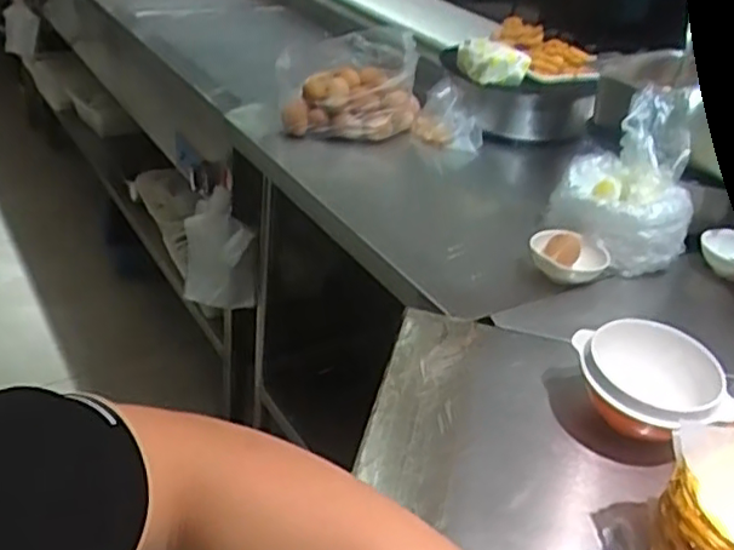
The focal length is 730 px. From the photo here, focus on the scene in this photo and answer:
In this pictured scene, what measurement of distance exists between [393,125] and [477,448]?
74.6cm

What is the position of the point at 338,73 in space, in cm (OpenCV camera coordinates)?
(-5.1, -36.2, 130.6)

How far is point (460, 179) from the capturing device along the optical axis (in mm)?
1339

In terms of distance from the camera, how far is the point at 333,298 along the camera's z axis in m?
1.709

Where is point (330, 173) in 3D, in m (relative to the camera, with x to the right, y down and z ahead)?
(-0.068, -0.187, 1.346)

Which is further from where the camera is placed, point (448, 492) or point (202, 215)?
point (202, 215)

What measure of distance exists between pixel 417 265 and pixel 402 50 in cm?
55.3

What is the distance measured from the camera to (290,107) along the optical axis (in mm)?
1236

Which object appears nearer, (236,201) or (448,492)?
(448,492)

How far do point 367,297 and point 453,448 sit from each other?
996mm

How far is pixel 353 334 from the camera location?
167.7 centimetres

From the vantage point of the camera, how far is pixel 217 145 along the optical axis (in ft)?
4.710

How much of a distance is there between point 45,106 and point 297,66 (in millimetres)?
1796

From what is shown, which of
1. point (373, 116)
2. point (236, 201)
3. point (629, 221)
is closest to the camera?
point (629, 221)

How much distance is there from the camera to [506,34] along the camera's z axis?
1382 mm

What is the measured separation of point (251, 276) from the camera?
145.4 cm

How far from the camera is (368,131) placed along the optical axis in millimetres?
1278

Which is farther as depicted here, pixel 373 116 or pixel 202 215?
pixel 202 215

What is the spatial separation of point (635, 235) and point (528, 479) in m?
0.421

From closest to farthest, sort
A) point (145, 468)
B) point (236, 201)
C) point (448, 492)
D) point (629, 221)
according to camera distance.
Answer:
point (145, 468)
point (448, 492)
point (629, 221)
point (236, 201)

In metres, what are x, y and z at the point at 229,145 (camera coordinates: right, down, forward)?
(-0.259, -0.243, 1.367)

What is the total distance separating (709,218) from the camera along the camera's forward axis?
103.9 cm

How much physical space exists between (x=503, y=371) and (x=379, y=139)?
64.2 centimetres
